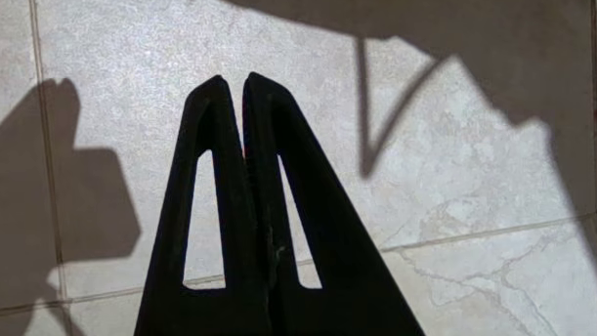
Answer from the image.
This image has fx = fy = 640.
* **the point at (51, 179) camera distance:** 29 cm
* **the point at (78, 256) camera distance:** 30 cm
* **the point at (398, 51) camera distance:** 35 cm
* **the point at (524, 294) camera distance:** 40 cm
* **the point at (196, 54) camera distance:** 31 cm
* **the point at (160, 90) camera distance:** 30 cm
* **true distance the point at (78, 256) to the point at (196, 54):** 11 cm
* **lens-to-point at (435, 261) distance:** 37 cm
